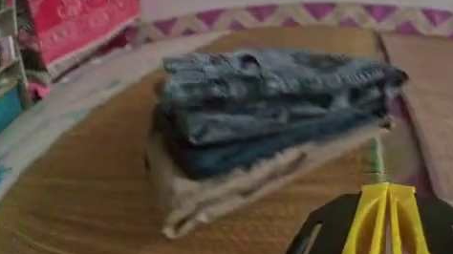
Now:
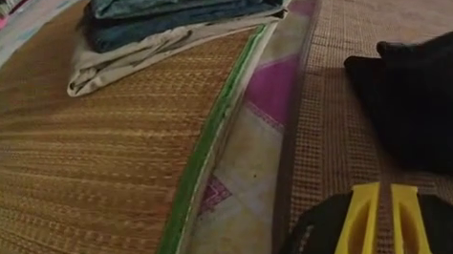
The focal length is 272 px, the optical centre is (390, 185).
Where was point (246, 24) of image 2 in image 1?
[357, 140]
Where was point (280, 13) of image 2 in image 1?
[387, 124]
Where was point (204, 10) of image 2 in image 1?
[314, 129]
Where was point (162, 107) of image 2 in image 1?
out of view
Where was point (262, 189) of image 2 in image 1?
out of view
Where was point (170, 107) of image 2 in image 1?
out of view
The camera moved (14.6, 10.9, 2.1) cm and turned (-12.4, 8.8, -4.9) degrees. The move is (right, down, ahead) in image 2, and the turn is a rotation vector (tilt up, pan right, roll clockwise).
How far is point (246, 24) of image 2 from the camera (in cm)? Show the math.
Same point in image 1: (357, 140)
Lens distortion: too large to triangulate
Estimated depth ~ 39.4 cm
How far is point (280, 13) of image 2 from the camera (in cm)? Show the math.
Same point in image 1: (387, 124)
Lens distortion: too large to triangulate
Estimated depth ~ 43.9 cm
